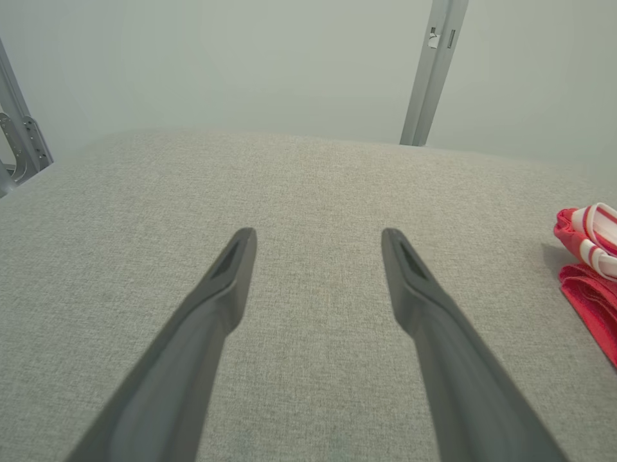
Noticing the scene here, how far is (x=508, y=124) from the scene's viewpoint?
2.319ft

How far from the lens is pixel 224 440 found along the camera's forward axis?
0.162 metres

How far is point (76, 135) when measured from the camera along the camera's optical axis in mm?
743

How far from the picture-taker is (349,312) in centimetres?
21.5

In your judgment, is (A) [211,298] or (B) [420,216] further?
(B) [420,216]

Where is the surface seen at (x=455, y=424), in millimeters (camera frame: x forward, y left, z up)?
(62, -29, -39)

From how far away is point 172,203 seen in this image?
29.5 centimetres

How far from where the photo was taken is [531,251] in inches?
10.69

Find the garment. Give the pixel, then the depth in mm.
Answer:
(603,303), 213 mm

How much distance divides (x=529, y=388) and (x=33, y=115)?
1.012 meters

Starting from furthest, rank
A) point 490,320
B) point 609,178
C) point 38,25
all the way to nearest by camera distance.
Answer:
point 38,25 → point 609,178 → point 490,320

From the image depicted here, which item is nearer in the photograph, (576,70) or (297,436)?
(297,436)

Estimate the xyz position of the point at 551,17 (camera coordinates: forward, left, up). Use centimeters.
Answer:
(56.2, -46.4, 40.8)

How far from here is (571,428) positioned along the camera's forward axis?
0.558ft

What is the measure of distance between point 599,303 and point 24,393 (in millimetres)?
369

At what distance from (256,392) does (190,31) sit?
66.9 cm

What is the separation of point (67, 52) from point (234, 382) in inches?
30.95

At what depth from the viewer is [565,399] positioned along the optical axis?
18.2cm
